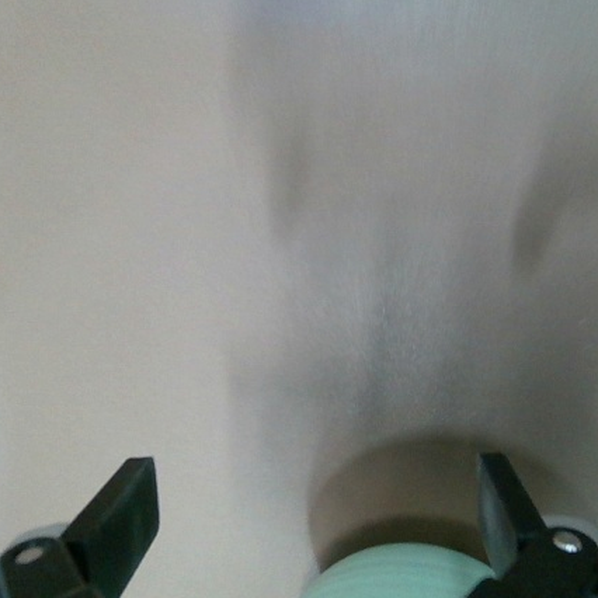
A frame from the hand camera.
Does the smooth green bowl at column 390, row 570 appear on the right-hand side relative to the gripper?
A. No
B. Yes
B
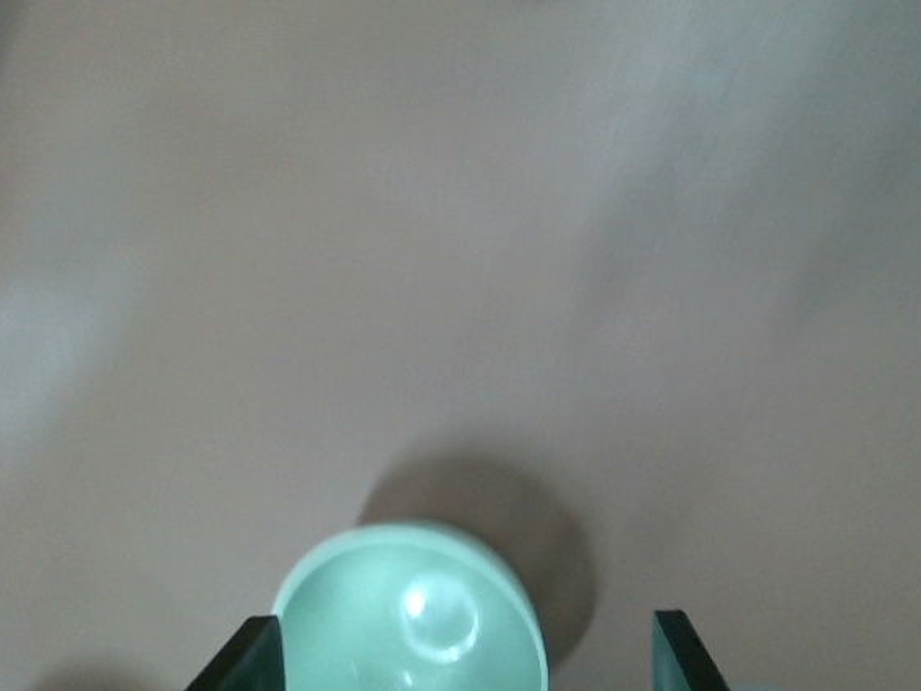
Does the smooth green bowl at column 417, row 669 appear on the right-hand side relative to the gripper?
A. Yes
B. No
B
